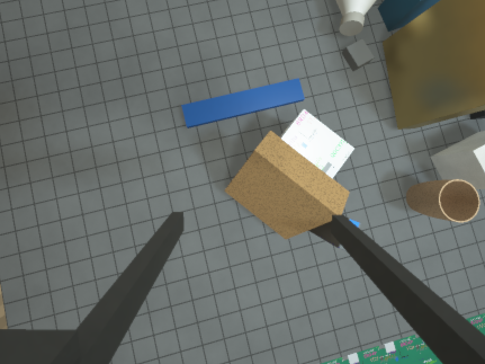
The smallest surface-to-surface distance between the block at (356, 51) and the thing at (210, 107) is 80 millimeters.
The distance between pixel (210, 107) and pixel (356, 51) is 224 millimeters.
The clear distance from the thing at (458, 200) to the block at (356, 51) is 184 millimeters.
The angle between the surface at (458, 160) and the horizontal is 90 deg.
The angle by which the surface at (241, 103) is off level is 0 deg.
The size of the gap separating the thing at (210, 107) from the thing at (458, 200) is 195 millimeters.
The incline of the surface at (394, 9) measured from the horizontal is 90 deg.
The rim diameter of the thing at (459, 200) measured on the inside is 48 millimeters.
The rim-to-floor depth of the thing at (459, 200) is 54 millimeters.
